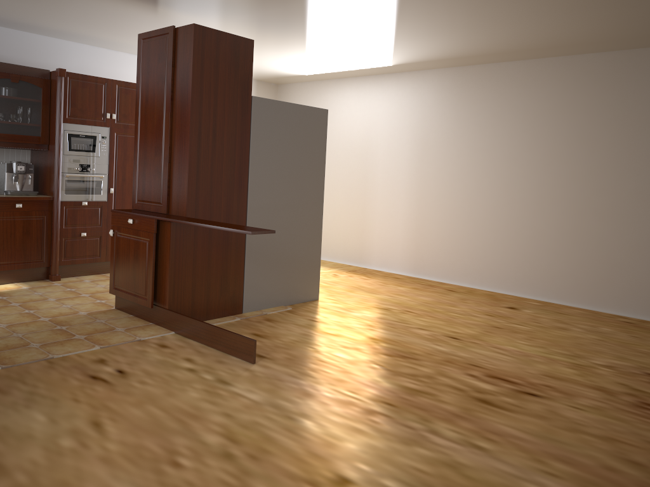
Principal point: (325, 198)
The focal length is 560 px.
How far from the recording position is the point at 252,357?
3379mm

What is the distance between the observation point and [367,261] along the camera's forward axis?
7181 millimetres

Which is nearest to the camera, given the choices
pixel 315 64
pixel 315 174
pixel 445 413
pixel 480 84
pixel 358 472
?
pixel 358 472

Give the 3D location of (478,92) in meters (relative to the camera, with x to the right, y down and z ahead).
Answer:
(1.68, -1.17, 6.16)

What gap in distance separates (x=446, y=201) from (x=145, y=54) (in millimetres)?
3642

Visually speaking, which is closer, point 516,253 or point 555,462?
point 555,462

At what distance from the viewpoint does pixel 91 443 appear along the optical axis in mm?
2331

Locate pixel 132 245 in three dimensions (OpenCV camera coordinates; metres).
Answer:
(-1.44, 0.35, 4.20)

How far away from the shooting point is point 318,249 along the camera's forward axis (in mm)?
5158

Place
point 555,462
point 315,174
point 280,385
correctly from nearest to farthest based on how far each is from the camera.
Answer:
point 555,462 → point 280,385 → point 315,174

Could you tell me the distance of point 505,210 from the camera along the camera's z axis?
5952 mm

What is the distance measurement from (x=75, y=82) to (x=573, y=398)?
5.03 m

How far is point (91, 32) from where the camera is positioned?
5553 mm

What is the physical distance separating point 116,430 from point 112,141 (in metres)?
3.95

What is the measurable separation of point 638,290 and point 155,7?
4.90m

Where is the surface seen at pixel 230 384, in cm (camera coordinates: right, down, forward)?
(-52, 101, 305)

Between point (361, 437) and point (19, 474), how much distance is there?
1.36 meters

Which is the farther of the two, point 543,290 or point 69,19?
point 543,290

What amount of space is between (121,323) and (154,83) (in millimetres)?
1818

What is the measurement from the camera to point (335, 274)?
654 centimetres

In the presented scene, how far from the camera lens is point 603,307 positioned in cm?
531

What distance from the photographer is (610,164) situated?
17.3 ft

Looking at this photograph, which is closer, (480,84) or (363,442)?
(363,442)
